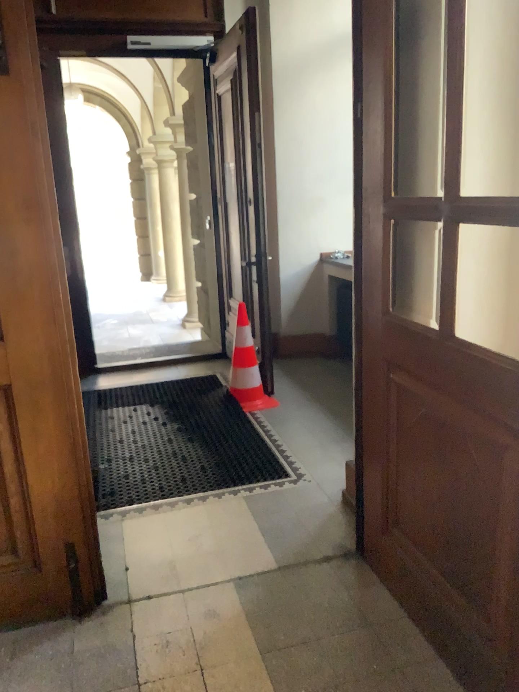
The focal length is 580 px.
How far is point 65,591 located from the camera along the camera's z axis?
6.89 feet

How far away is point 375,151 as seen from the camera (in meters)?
2.03

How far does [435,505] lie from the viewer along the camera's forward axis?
5.88 ft

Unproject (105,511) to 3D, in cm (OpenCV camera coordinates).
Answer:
(-73, 82, 276)

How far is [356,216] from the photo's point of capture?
2109 mm

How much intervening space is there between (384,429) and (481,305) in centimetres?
56

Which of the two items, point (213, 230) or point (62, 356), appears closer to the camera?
point (62, 356)

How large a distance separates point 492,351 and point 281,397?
2848mm

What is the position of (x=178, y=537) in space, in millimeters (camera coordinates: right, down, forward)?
(-356, 889, 2582)

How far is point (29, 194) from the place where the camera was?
1787 millimetres

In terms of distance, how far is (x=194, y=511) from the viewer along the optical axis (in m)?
2.81

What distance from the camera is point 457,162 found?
1.56m

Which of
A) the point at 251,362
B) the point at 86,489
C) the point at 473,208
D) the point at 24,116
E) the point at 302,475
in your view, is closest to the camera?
the point at 473,208

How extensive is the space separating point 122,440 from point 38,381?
71.6 inches

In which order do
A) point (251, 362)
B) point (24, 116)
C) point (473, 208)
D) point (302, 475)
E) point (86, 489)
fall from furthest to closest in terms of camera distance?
point (251, 362) → point (302, 475) → point (86, 489) → point (24, 116) → point (473, 208)

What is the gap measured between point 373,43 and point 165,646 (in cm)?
214

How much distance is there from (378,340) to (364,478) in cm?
59

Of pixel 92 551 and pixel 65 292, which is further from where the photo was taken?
pixel 92 551

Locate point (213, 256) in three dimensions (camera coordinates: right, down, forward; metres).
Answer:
(-0.38, -0.68, 4.86)

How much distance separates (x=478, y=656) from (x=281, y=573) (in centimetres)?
86

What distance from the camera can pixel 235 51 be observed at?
13.5 feet

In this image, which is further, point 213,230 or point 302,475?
point 213,230

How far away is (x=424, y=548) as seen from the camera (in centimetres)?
188
